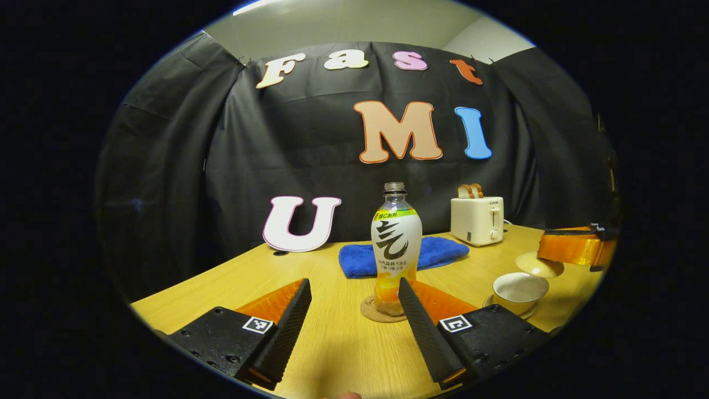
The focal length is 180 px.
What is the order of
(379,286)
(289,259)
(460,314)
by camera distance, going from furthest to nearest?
(289,259), (379,286), (460,314)

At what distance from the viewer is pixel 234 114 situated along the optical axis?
0.640 metres

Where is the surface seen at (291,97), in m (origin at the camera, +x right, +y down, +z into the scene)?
(-0.303, -0.563, 0.698)

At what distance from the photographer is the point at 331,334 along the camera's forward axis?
16.4 cm

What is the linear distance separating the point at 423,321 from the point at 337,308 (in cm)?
20.5

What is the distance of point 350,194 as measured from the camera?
2.306ft

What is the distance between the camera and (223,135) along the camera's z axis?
24.03 inches

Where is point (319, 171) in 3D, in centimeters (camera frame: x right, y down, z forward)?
(-14.0, -12.7, 70.3)

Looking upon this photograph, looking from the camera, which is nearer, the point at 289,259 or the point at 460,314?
the point at 460,314

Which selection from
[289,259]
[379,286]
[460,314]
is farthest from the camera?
[289,259]

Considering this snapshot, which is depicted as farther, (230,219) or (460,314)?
(230,219)

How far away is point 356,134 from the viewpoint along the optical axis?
68.4 centimetres

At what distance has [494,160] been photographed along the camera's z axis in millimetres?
620

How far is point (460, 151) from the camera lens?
666 millimetres

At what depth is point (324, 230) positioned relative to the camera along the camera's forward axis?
63.9cm

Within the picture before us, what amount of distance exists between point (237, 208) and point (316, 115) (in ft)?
1.853

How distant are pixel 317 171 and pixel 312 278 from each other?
1.591 ft

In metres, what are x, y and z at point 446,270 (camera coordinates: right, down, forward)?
(0.198, 0.172, 0.321)

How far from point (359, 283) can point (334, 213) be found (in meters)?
0.414

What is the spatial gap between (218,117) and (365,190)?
32.79 inches

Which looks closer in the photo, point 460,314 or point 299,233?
point 460,314

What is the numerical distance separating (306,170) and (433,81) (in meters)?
0.842

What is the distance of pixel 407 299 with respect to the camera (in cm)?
11.2
